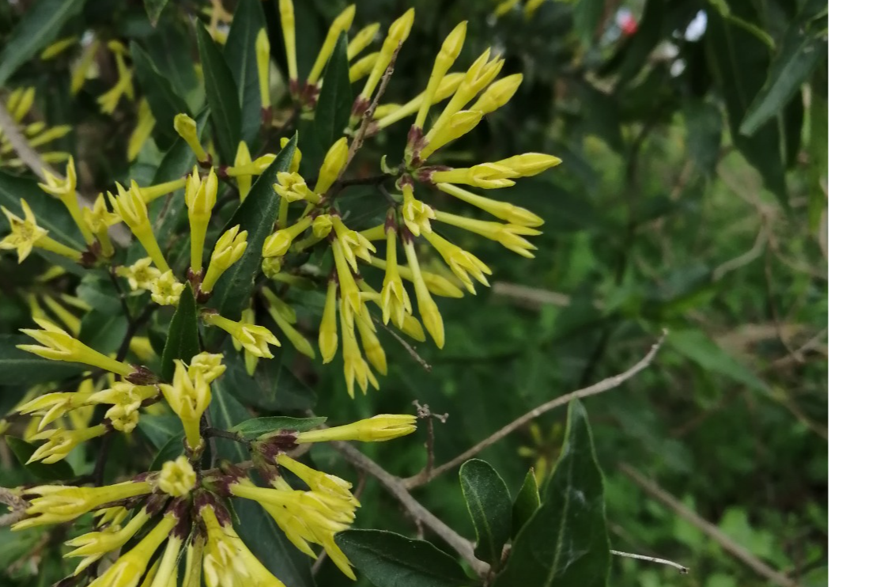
If I'm looking through this camera, how far away is the cluster of yellow flowers at (179, 535)? In centimetres, please. -> 15.9 cm
At what distance from the camera does the dark green leaf at (551, 564) appear? In centimetres, please. -> 14.4 cm
Tell me if the elongated flower tube at (364, 430) is beyond 30 cm from the camera. -> No
How far does the bare twig at (536, 414) lie from the point of view of this shot? In centimetres, please. -> 19.9 cm
Compute the depth of pixel (227, 292) in camera coordinates. In centimetres, please. -> 18.0 cm
Now find how far the cluster of yellow flowers at (179, 535) is from the elongated flower tube at (364, 430). In centimetres, please. -> 3.7 cm
please estimate depth for pixel (557, 576)
In centimetres, please. -> 14.5 cm
Give the depth of pixel (596, 571) relative to the camera. In centimetres, please. -> 14.2 cm
